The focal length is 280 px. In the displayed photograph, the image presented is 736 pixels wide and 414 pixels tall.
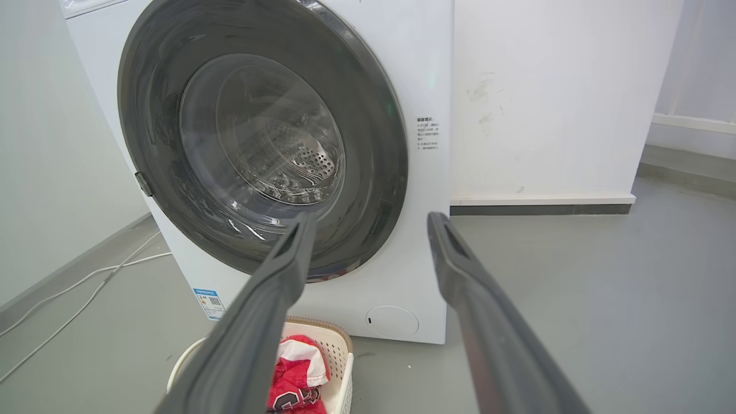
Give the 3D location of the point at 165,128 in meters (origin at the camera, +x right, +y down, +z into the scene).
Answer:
(-0.342, -0.129, 0.475)

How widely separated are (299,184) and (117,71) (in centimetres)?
34.7

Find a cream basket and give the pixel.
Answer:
(339, 397)

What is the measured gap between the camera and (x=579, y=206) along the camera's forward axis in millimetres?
1014

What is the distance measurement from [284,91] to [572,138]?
0.95 meters

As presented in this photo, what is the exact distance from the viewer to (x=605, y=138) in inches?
35.60

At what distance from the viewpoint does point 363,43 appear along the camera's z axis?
1.064 ft

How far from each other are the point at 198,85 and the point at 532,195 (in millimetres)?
1072

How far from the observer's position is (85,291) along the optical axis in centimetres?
96.7

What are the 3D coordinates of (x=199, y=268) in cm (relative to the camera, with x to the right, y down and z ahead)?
(-38.5, 14.8, 64.6)

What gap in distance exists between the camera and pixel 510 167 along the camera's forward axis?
1000 millimetres

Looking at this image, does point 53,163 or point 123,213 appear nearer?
point 53,163

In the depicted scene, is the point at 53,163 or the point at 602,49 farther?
the point at 53,163

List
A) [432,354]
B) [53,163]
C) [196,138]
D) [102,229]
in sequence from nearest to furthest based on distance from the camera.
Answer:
[196,138] < [432,354] < [53,163] < [102,229]

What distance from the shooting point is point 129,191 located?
3.989ft

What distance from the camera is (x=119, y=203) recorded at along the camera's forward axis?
117.3 cm

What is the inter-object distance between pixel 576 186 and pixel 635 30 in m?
0.49

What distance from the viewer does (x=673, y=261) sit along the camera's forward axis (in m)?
0.78

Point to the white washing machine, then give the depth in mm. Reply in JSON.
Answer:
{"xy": [420, 242], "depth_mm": 494}
